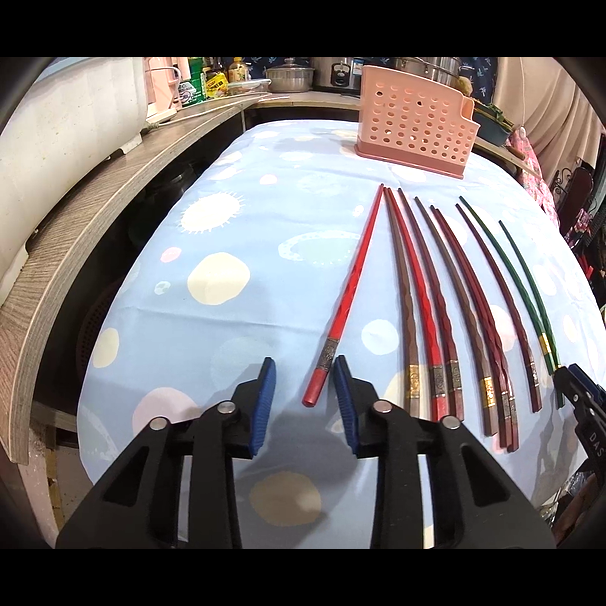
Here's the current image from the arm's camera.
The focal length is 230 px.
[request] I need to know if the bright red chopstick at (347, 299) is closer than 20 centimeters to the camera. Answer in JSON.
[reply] {"result": true}
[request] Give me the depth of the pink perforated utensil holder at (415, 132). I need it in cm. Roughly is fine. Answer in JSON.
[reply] {"result_cm": 23}
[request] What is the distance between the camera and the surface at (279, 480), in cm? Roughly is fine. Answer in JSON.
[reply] {"result_cm": 9}
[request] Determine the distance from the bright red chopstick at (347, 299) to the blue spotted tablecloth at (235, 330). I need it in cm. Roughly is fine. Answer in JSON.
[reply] {"result_cm": 7}
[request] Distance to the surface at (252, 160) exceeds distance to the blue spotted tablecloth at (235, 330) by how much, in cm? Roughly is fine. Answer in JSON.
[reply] {"result_cm": 14}
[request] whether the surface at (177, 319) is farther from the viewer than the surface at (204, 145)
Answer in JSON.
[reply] {"result": false}
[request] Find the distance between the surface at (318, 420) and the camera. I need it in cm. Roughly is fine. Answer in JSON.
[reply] {"result_cm": 11}
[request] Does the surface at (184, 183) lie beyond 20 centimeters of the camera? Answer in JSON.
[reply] {"result": true}
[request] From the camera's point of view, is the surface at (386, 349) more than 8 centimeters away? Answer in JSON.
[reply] {"result": true}
